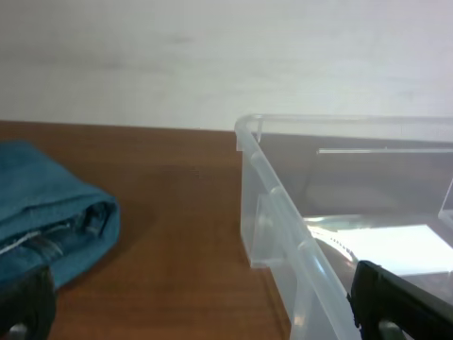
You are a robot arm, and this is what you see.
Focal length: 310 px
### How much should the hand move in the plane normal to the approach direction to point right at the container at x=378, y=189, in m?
Aligning the claw with the container at x=378, y=189 in the gripper's own frame takes 0.217 meters to the right and 0.118 meters down.

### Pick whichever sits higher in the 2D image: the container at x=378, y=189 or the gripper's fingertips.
The container at x=378, y=189 is higher in the 2D image.

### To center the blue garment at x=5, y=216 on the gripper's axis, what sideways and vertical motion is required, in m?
Go 0.179 meters to the left and 0.084 meters down.

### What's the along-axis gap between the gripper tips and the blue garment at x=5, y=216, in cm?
Approximately 15.4 centimeters.

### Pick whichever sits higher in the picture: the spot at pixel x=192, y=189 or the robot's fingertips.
The spot at pixel x=192, y=189 is higher in the picture.

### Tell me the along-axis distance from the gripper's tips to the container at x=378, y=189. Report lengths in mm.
Approx. 264 millimeters.

